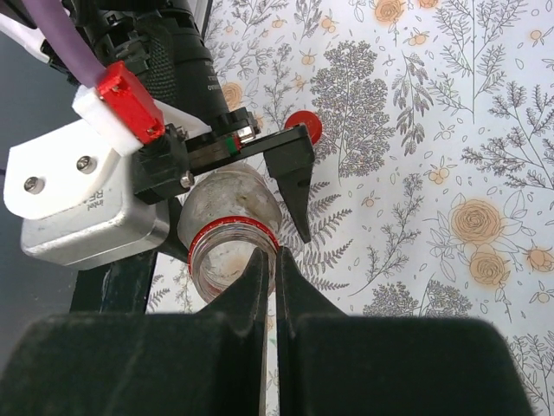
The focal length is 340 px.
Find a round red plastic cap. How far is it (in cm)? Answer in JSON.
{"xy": [318, 129], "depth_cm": 35.6}
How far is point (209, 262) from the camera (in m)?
0.145
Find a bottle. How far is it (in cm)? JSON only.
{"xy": [231, 217], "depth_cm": 14.8}
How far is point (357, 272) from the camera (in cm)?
32.7
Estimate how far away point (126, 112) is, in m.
0.086
